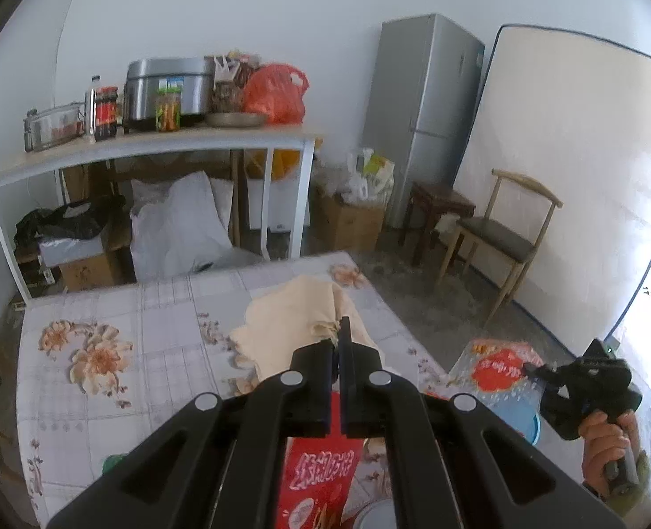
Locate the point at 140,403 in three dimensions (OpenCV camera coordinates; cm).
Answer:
(-23.8, 17.8, 25.5)

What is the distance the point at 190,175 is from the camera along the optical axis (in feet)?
3.631

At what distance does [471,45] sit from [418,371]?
2.117 metres

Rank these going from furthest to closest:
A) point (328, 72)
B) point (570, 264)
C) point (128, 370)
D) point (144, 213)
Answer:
point (328, 72) → point (570, 264) → point (144, 213) → point (128, 370)

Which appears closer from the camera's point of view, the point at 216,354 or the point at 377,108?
the point at 216,354

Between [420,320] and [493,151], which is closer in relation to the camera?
[420,320]

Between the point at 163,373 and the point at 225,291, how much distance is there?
0.640 feet

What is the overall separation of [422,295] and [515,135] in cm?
116.1

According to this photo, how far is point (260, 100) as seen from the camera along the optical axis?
2.397 ft

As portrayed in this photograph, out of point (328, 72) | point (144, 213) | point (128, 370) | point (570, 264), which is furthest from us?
point (328, 72)

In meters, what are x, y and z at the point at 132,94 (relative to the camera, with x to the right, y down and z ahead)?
(-0.495, -0.423, 0.456)

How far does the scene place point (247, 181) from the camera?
154.1 cm

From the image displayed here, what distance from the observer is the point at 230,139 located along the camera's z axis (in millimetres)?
600

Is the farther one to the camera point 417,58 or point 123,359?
point 417,58

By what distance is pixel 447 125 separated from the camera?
1580mm

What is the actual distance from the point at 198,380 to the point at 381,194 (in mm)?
1676

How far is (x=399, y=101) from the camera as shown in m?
1.583

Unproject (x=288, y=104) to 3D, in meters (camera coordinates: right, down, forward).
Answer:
(-0.127, -0.522, 0.777)

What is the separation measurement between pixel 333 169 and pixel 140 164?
48.40 inches

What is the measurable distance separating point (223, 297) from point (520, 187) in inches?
63.59

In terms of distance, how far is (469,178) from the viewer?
5.243 ft

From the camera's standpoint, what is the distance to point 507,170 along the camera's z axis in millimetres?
1331

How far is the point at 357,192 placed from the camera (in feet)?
4.888
